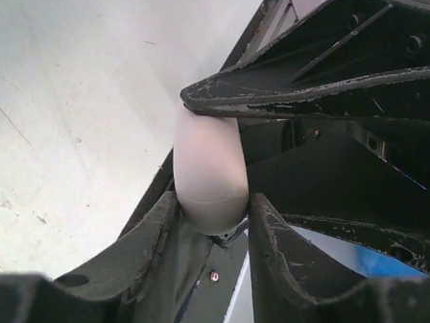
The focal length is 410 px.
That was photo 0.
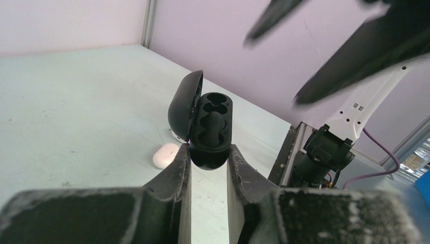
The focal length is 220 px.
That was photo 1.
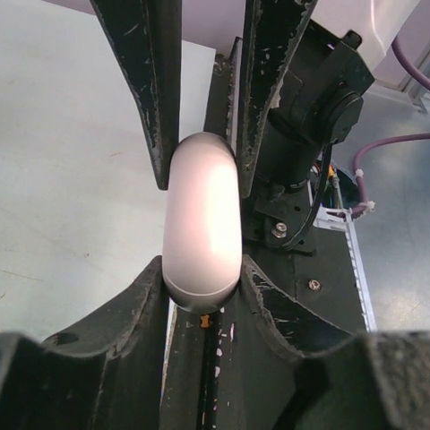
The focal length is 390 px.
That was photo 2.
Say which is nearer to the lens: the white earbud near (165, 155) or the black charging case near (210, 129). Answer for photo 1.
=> the black charging case
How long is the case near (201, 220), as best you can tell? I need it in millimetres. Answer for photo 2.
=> about 62 millimeters
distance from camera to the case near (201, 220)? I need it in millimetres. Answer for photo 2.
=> about 116 millimeters
